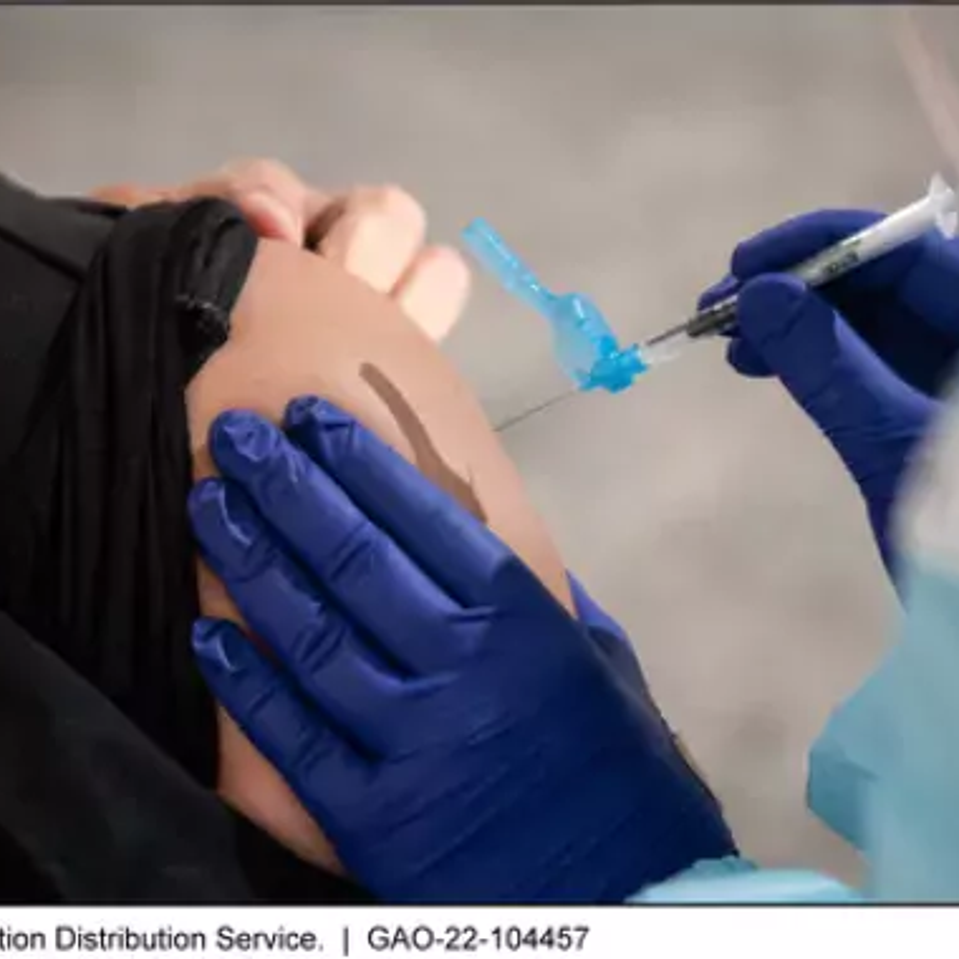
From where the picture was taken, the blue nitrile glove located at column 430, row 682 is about 569 mm away.
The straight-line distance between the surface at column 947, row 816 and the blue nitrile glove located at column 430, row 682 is 155 mm.
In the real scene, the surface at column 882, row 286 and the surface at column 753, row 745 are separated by 245 mm, point to point.
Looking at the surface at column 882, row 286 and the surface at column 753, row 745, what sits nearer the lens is the surface at column 882, row 286.
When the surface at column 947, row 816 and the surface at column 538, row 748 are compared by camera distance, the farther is the surface at column 538, row 748.
